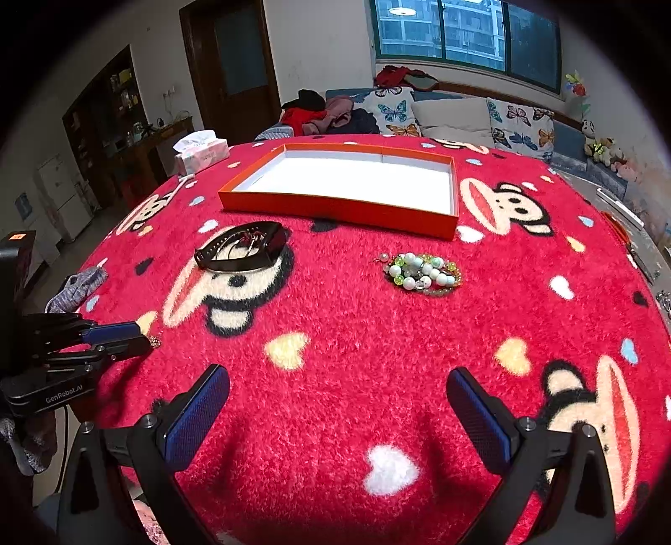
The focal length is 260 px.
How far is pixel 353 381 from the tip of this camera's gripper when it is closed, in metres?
0.03

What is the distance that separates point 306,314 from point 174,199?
0.41 m

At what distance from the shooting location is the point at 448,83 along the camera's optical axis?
4.736ft

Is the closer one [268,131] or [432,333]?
[432,333]

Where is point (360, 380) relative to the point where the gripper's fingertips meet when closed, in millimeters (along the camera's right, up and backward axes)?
(14, -20, -24)

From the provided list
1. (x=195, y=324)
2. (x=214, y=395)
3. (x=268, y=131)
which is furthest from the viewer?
(x=268, y=131)

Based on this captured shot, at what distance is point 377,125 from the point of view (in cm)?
145.2

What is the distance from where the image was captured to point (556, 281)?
7.26 inches

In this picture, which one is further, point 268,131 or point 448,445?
point 268,131

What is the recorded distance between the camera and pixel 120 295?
0.24 metres

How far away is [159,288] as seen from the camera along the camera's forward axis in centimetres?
23.2

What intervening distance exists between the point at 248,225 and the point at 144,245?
199mm

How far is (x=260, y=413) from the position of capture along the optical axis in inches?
5.61

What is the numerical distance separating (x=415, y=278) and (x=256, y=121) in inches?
100.14

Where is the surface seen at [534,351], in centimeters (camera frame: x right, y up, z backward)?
(14.7, -4.6, -14.5)

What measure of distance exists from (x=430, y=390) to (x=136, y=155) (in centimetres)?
251.4

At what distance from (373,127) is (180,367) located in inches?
63.72

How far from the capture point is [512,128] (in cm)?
123.4

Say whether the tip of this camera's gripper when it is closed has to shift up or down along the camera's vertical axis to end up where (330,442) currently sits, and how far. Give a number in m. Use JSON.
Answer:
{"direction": "down", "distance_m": 0.051}

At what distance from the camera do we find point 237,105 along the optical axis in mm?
1903

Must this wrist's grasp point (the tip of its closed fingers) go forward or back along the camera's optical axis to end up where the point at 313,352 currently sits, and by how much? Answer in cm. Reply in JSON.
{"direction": "forward", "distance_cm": 4.1}

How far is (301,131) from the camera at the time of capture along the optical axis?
1.31 metres

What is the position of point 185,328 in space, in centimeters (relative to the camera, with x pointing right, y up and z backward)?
(-13.0, -3.4, -19.3)

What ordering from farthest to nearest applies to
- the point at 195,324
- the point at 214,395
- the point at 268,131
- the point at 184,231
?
the point at 268,131, the point at 184,231, the point at 195,324, the point at 214,395

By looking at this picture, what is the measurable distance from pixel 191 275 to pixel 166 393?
130 millimetres

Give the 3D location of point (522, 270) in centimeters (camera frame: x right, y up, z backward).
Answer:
(18.1, 1.9, -20.2)

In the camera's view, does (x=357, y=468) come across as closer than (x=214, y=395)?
No
